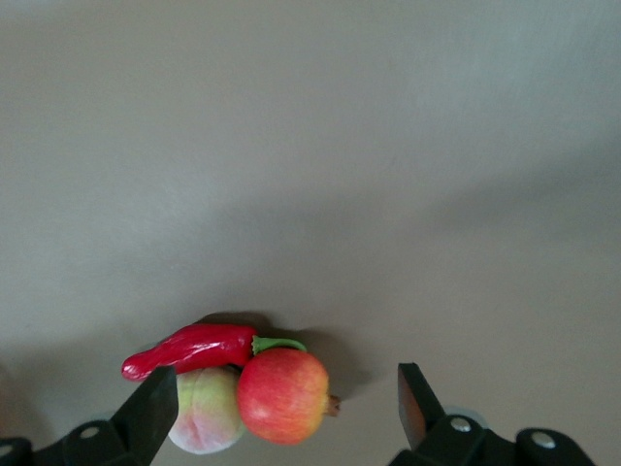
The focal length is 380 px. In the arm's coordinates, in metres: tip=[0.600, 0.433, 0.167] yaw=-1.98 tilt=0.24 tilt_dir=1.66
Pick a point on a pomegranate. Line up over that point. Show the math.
Pomegranate: pixel (283, 394)
Spot straight below the gripper: (339, 260)
Gap right in the image: about -0.035 m
Gap up in the image: about -0.091 m
Image right, in the arm's axes = (cos(yaw), sin(yaw)) = (cos(-1.98), sin(-1.98)) = (-0.398, -0.917)
Image up, in the arm's axes = (-sin(yaw), cos(yaw)) = (0.917, -0.398)
Move = gap right * image right + gap up * image up = -0.035 * (-0.398, -0.917) + (-0.091) * (0.917, -0.398) = (-0.070, 0.068) m
Target = tip + move = (0.600, 0.433) + (-0.070, 0.068) = (0.530, 0.501) m
Length of the move = sqrt((-0.070)^2 + 0.068^2) = 0.098 m
Lined up before the move (within 0.02 m)? 0.098 >= 0.02, so no
